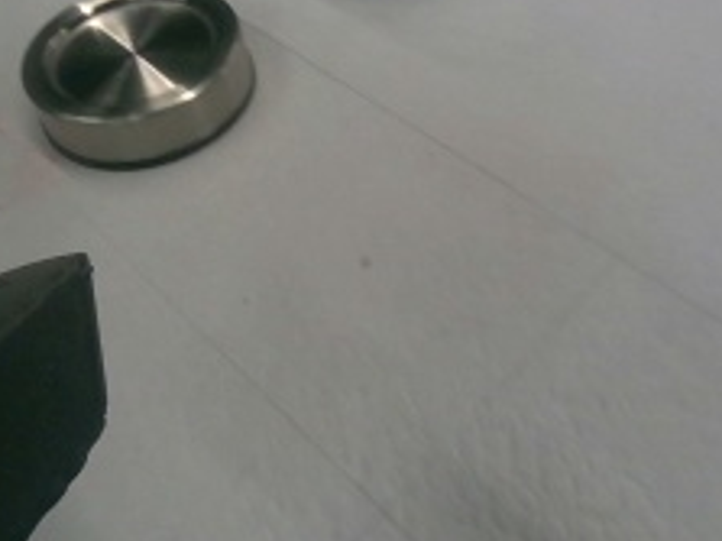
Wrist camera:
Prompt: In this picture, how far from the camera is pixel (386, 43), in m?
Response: about 0.249 m

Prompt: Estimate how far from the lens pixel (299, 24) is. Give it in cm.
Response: about 25.9 cm

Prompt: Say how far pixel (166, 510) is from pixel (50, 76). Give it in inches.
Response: about 5.6 in

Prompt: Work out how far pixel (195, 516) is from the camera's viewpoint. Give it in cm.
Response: about 16.3 cm

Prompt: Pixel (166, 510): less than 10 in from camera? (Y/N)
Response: Y

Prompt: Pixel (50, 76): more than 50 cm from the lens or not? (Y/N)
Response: N

